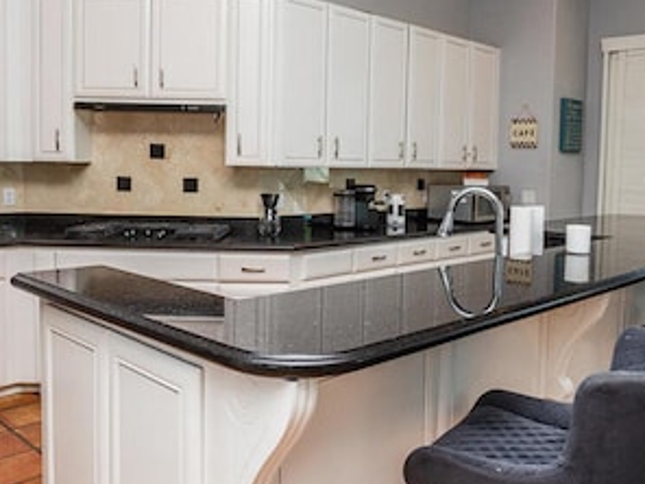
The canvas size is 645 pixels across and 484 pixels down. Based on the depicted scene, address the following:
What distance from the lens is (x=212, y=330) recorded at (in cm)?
123

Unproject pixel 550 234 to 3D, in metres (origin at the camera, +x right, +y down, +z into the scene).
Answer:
(1.15, -0.04, 3.34)

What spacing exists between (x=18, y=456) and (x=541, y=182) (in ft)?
12.8

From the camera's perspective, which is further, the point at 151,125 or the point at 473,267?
the point at 151,125

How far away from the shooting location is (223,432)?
124cm

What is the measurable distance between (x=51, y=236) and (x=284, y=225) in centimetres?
137

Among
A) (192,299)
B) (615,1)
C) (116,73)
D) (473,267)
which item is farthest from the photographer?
(615,1)

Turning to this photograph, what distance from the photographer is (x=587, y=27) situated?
5.44 metres

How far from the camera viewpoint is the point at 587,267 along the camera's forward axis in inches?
79.5

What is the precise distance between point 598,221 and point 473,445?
2.57 metres

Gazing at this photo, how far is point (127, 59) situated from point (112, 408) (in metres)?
2.82

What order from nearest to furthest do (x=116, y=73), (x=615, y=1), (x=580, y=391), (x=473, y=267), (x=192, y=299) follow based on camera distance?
(x=580, y=391) < (x=192, y=299) < (x=473, y=267) < (x=116, y=73) < (x=615, y=1)

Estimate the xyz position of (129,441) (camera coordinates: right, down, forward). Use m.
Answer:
(-0.39, 0.41, 1.46)

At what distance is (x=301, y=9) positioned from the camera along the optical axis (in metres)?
3.99

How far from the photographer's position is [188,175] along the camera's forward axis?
4310 mm

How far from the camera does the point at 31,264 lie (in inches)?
145

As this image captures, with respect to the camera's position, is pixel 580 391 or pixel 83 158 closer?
pixel 580 391

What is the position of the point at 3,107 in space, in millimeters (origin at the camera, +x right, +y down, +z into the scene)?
(-1742, -745, 3901)

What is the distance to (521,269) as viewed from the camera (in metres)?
1.98

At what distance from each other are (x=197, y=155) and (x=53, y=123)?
2.68 ft

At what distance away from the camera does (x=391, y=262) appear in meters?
4.22

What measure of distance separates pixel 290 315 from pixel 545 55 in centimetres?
437

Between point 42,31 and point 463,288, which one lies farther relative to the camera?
point 42,31
